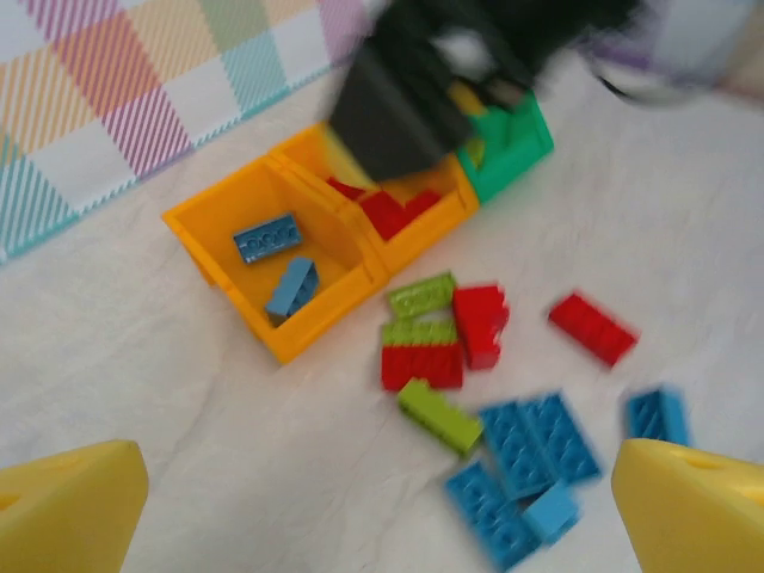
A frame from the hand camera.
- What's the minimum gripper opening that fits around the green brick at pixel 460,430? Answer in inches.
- 0.9 inches
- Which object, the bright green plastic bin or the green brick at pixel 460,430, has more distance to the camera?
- the bright green plastic bin
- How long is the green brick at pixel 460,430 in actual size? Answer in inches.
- 2.5 inches
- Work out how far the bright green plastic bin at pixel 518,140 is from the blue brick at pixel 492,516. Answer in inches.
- 15.3 inches
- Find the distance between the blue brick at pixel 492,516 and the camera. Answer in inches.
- 11.8 inches
